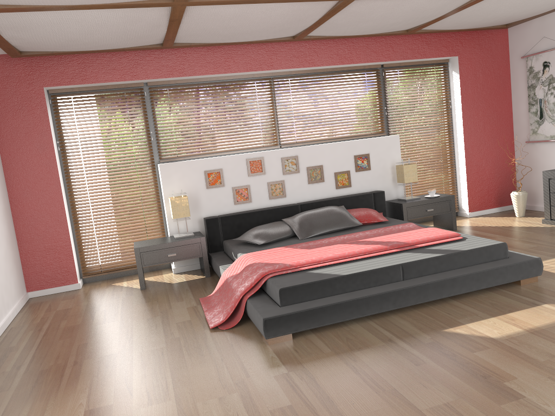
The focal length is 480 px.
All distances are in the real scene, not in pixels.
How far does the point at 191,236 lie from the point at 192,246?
154 mm

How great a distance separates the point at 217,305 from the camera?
12.4ft

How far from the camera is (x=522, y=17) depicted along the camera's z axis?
5362mm

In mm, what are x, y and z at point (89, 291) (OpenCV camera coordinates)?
(-1930, 858, 4925)

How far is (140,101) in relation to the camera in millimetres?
5284

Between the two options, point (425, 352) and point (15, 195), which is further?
point (15, 195)

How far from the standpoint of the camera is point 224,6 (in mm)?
3759

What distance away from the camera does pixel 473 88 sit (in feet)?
20.5

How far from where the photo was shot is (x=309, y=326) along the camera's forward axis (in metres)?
3.10

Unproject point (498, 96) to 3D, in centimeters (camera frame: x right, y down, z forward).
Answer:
(293, -149, 638)

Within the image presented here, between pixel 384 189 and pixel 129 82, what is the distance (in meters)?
3.20

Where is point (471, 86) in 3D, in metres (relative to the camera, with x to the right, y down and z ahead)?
(2.52, -1.57, 6.25)

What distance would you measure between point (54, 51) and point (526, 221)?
216 inches

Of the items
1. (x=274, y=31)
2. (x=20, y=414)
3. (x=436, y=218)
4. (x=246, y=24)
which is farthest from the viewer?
(x=436, y=218)

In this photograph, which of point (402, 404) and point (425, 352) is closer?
point (402, 404)

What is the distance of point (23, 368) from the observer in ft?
10.4

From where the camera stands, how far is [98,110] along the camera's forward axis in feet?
16.9

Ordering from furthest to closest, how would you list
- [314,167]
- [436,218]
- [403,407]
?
[436,218], [314,167], [403,407]

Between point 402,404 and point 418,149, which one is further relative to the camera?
point 418,149

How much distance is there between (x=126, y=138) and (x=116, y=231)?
40.6 inches

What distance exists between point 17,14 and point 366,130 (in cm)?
403

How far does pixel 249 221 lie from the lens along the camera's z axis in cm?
526

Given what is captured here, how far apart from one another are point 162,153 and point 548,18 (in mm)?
4816
